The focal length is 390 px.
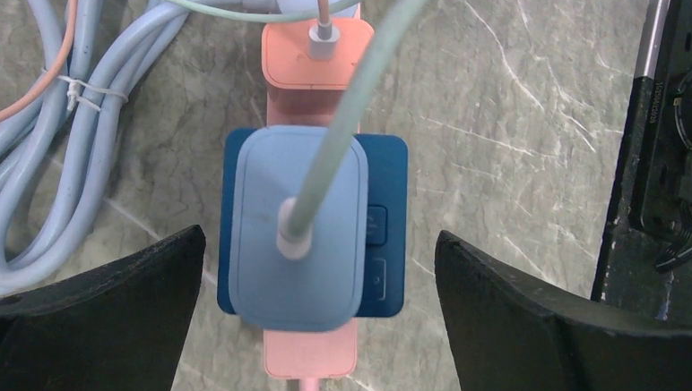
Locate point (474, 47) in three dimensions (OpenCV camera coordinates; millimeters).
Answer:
(84, -96, 252)

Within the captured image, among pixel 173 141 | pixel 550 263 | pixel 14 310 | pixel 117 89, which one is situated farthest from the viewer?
pixel 550 263

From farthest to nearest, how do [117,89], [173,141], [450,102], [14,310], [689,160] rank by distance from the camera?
[689,160] > [450,102] > [173,141] > [117,89] > [14,310]

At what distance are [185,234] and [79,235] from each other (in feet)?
0.197

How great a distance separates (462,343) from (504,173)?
0.553 feet

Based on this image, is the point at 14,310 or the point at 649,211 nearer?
the point at 14,310

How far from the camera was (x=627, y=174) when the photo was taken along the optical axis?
11.61 inches

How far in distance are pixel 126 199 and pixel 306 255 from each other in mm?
142

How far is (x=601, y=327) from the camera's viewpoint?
0.059m

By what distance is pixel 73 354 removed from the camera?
2.87 inches

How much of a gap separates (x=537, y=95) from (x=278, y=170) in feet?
0.814

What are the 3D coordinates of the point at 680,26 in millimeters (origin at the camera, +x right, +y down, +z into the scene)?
(260, -132, 304)

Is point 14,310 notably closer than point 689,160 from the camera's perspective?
Yes

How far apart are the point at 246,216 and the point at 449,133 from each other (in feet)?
0.629

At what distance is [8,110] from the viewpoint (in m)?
0.152

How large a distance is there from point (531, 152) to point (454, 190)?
0.222 ft

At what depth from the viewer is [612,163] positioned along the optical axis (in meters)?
0.292

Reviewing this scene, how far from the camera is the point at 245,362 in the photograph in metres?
0.199

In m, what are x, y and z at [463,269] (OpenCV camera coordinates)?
(0.035, 0.022, 0.115)

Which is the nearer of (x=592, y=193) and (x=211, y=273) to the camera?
(x=211, y=273)

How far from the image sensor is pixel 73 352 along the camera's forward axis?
0.073m

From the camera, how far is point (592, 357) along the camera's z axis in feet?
0.192

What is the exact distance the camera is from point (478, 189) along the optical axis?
25.1 cm
